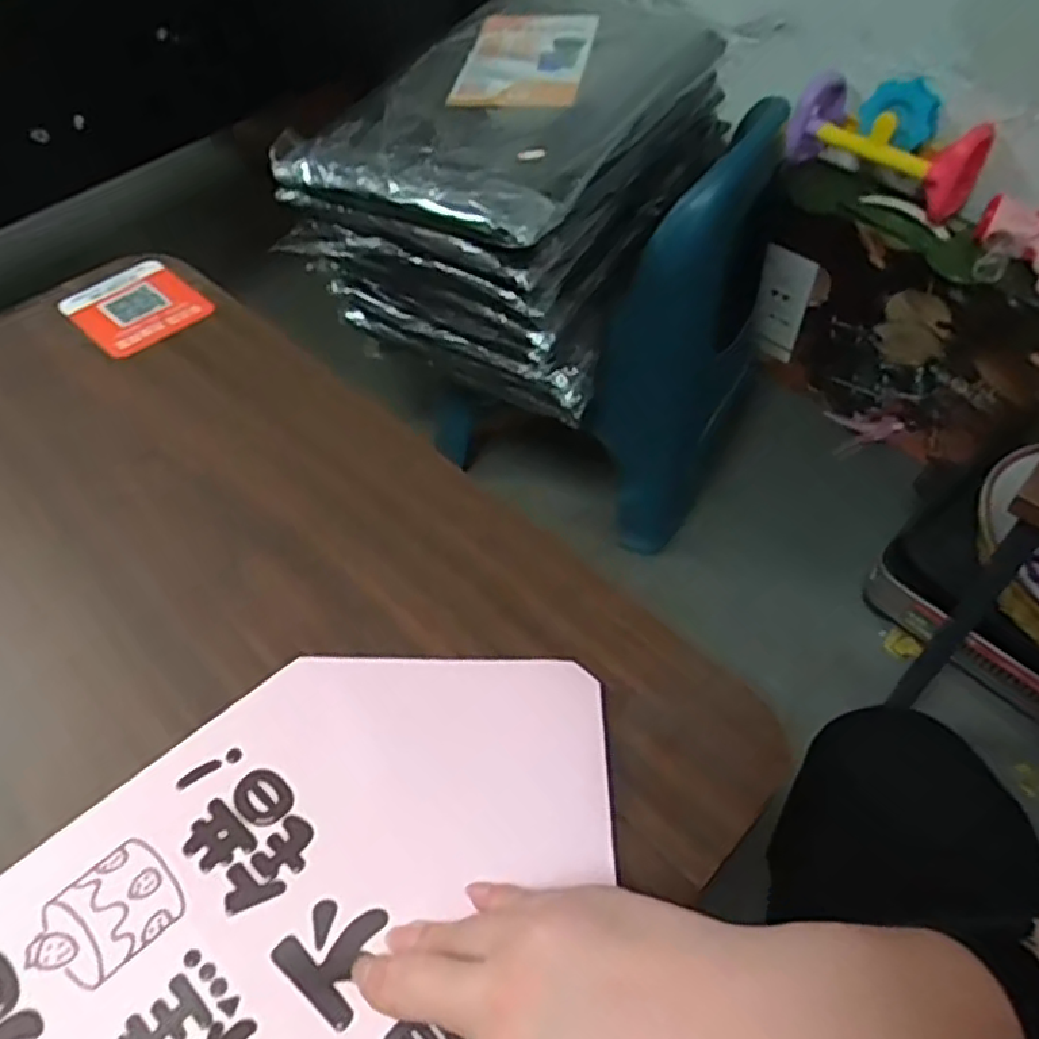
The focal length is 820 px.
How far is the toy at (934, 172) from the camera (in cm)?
106.5
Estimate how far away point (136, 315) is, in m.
0.59
